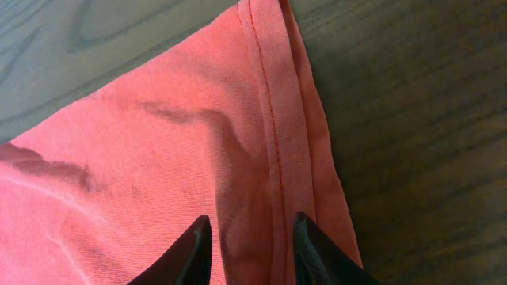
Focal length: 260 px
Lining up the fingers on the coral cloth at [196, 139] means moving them twenty-six millimetres to the left and twenty-two millimetres up.
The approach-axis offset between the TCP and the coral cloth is thirty-seven millimetres.
